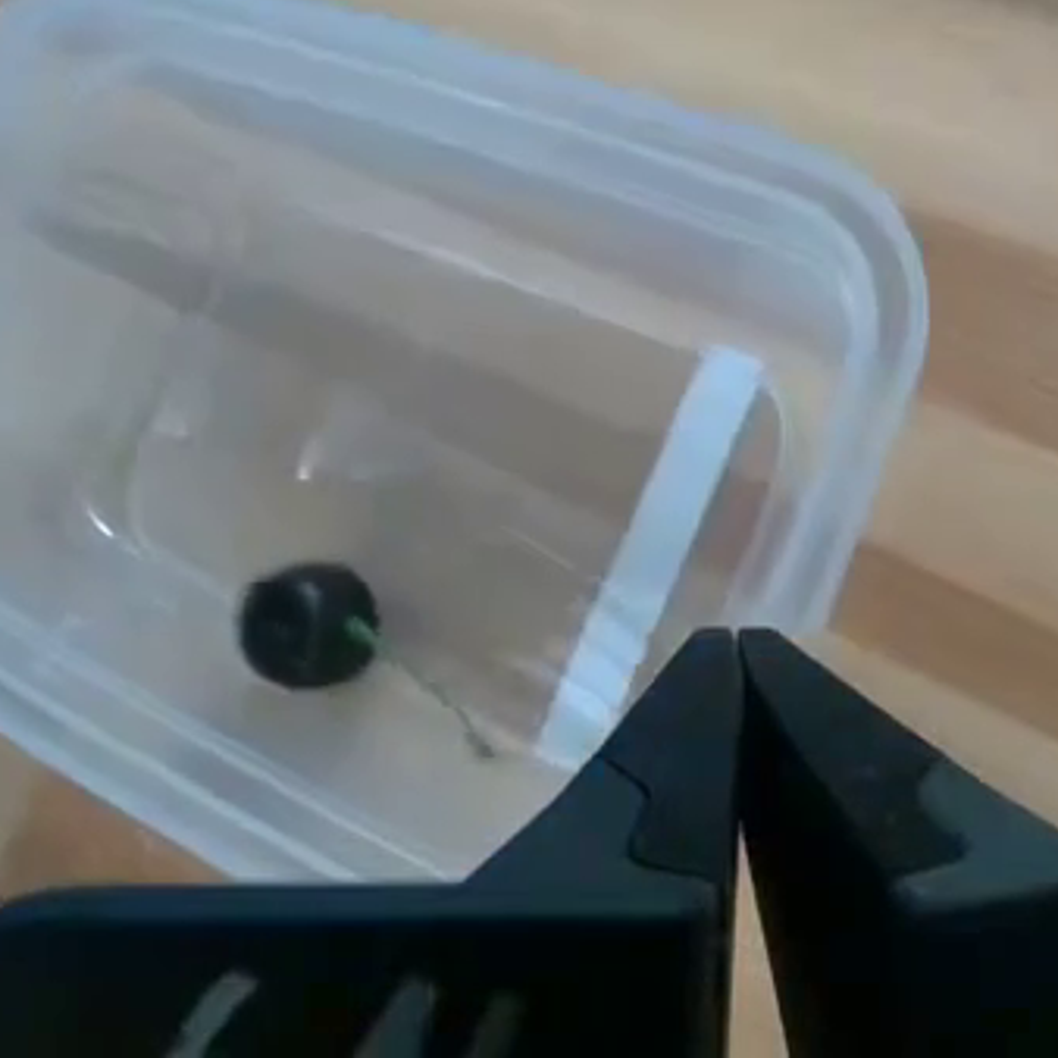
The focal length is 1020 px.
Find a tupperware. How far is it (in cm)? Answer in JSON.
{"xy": [349, 467], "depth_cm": 21.0}
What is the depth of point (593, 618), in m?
0.19
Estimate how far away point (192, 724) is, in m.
0.21
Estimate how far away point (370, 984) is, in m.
0.04
